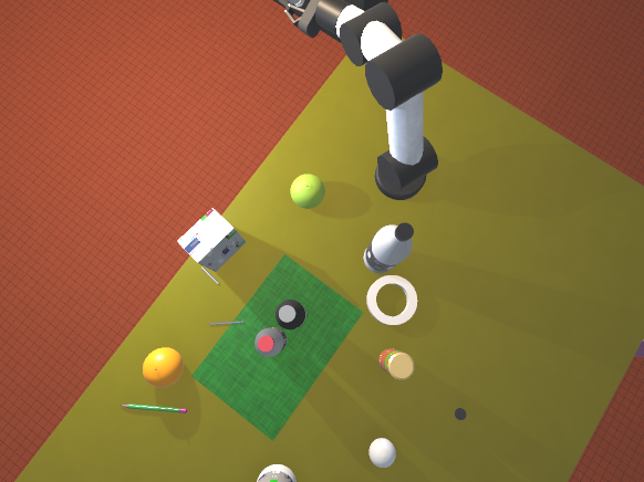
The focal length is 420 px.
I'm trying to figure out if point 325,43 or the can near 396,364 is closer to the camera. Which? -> the can near 396,364
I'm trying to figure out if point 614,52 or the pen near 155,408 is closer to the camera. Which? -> the pen near 155,408
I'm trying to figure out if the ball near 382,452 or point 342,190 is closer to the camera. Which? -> the ball near 382,452
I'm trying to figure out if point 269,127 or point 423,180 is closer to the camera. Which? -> point 423,180
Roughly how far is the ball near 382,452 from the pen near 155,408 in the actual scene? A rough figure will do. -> 50 centimetres
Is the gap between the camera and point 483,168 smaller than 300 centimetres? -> yes
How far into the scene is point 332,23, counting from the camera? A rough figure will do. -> 92 centimetres
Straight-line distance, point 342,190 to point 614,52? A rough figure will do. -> 199 centimetres
